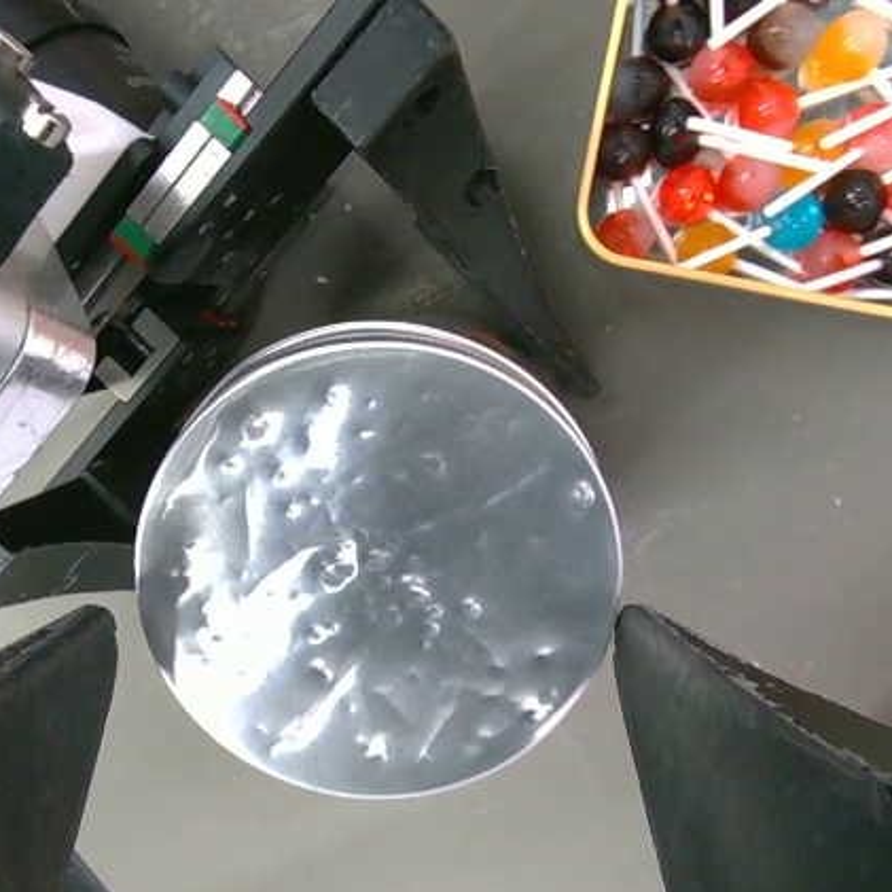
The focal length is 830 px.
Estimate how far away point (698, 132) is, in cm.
19.2
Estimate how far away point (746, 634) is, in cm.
24.4
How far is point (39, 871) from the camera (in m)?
0.12
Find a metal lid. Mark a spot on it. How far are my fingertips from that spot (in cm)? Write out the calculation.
Where the fingertips would meet: at (364, 628), depth ≈ 14.9 cm
Metal lid: at (378, 551), depth ≈ 14.0 cm
Forward = object depth - fingertip depth = 14.0 - 14.9 = -0.9 cm
Right of the fingertips ≈ 0.2 cm
Down from the fingertips ≈ -1.4 cm
Straight-line distance = √(forward² + right² + down²) = √((-0.9)² + 0.2² + (-1.4)²) = 1.7 cm
